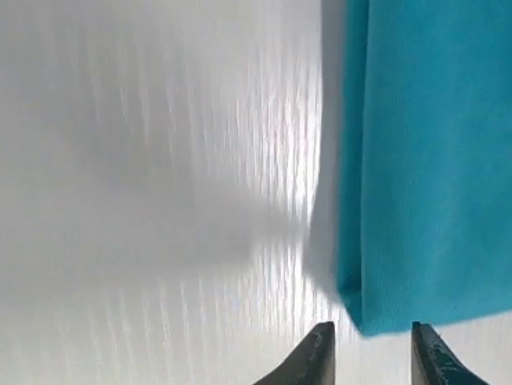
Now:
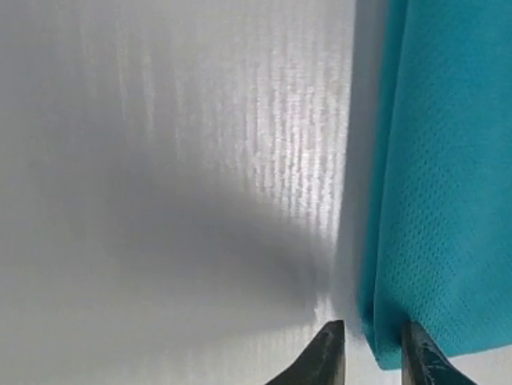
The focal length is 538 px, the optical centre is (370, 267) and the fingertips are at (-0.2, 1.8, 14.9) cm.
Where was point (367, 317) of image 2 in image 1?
[345, 292]
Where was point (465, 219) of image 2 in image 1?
[431, 203]
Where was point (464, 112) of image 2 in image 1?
[421, 107]
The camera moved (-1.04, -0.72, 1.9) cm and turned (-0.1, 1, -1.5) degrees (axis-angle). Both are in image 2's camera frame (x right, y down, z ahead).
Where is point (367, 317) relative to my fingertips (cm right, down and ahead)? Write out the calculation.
Match in image 1: (345, 292)
Lens distortion: small
With the camera's turn undone = (345, 292) rotated by (0.1, -1, 1.5) degrees = (335, 290)
Shift in x = 335 - 367 = -32 px
Pixels from centre = 335 - 370 = -35 px
Depth = (focal length * move right - pixels from centre * move ahead) / shift = (538 * (-1.04) - (-35) * 1.9) / (-32) = (-559.52 - (-66.5)) / (-32) = -493.02 / (-32) = 15.4 cm
Right of the camera = (x - centre x) * depth / focal length = (367 - 370) * 15.4 / 538 = -0.1 cm
Down from the camera = (y - centre y) * depth / focal length = (317 - 267) * 15.4 / 538 = 1.4 cm
From the fingertips = (right, down, depth) - fingertips = (-0.1, 1.4, 15.4) - (-0.2, 1.8, 14.9) = (0.1, -0.4, 0.5) cm
Would closing now pinch that exact spot? maybe
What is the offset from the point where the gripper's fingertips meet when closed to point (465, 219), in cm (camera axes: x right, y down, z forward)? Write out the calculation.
Match in image 1: (431, 203)
Lens distortion: small
With the camera's turn undone = (431, 203) rotated by (0.1, -1, 1.5) degrees = (423, 204)
Shift in x = 423 - 465 = -42 px
Pixels from centre = 423 - 370 = 53 px
Depth = (focal length * move right - pixels from centre * move ahead) / shift = (538 * (-1.04) - 53 * 1.9) / (-42) = (-559.52 - 100.7) / (-42) = -660.22 / (-42) = 15.7 cm
Right of the camera = (x - centre x) * depth / focal length = (465 - 370) * 15.7 / 538 = 2.8 cm
Down from the camera = (y - centre y) * depth / focal length = (219 - 267) * 15.7 / 538 = -1.4 cm
From the fingertips = (right, down, depth) - fingertips = (2.8, -1.4, 15.7) - (-0.2, 1.8, 14.9) = (3.0, -3.2, 0.8) cm
Would closing now pinch that exact spot? no
